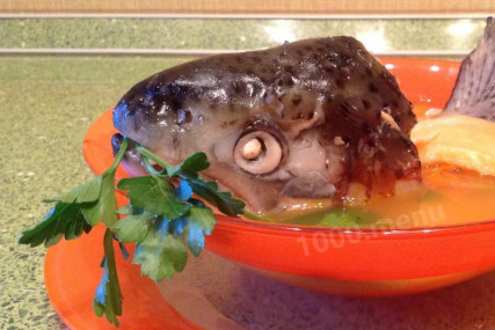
In this picture, how far from the camera is the orange bowl located at column 427, row 243? (in m) Format: JSON
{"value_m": 0.349}
So how far away from us is the parsley sprig located at column 142, row 222 in this picture? (in m) Format: JSON
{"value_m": 0.348}
